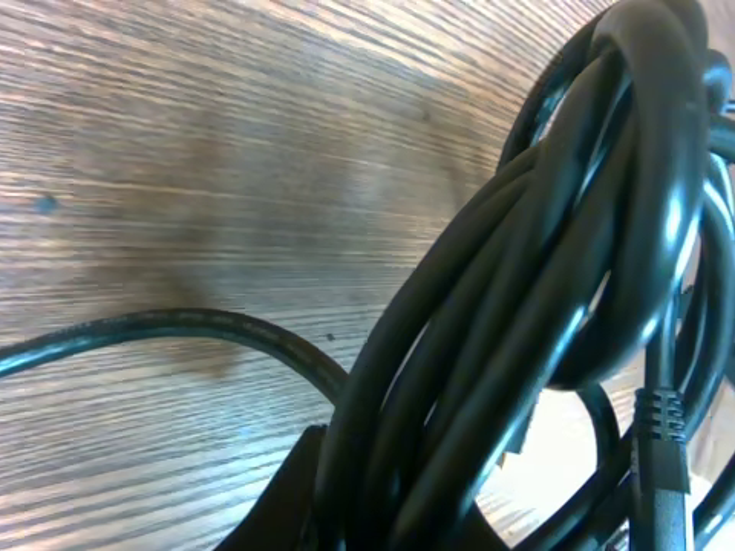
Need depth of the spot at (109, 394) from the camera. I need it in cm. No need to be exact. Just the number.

12

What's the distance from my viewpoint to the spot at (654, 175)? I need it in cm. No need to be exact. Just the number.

6

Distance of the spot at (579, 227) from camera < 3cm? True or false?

False

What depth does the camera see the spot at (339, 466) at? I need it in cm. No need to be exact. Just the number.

8

